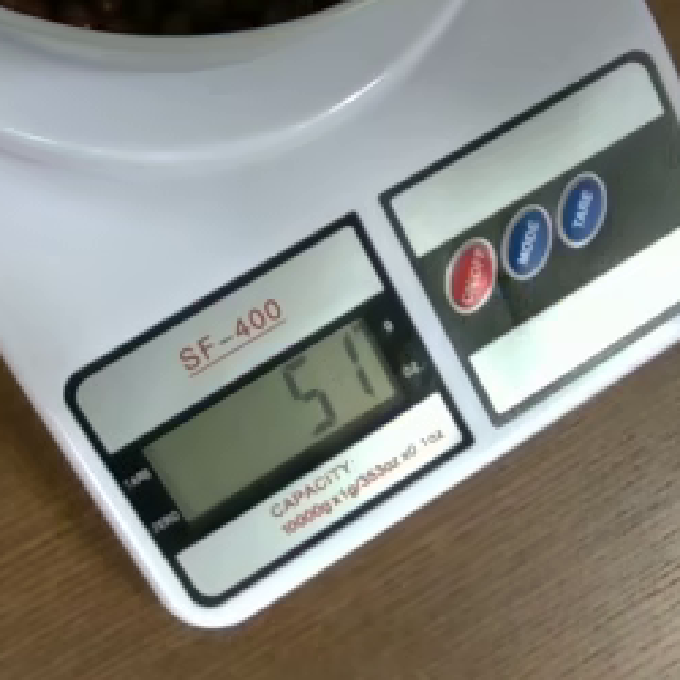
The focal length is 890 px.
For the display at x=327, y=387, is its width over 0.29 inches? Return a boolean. True
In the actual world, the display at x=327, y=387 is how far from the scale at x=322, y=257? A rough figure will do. Approx. 1 inch
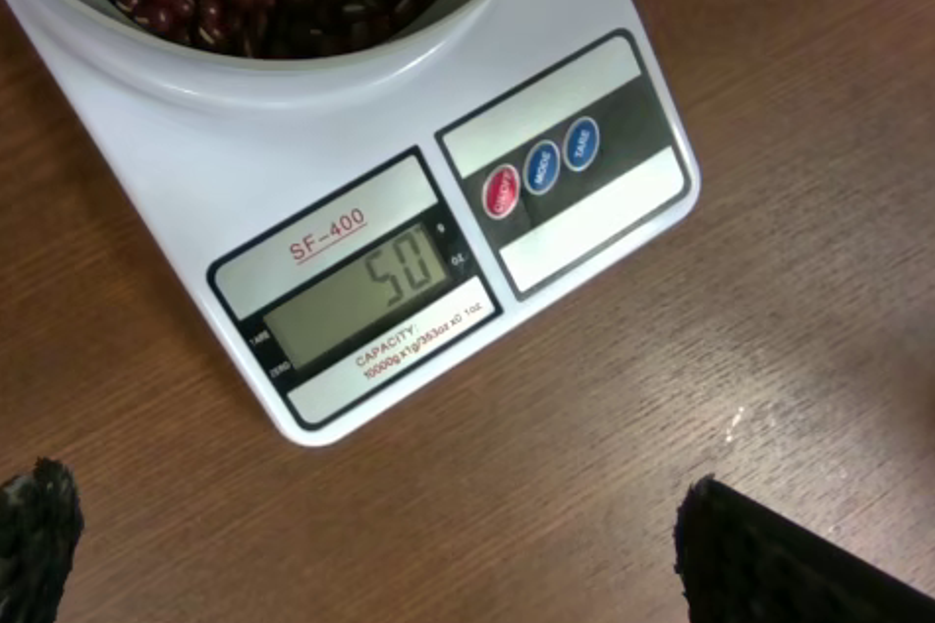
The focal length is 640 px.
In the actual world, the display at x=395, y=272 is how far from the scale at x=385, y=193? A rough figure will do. Approx. 1 inch
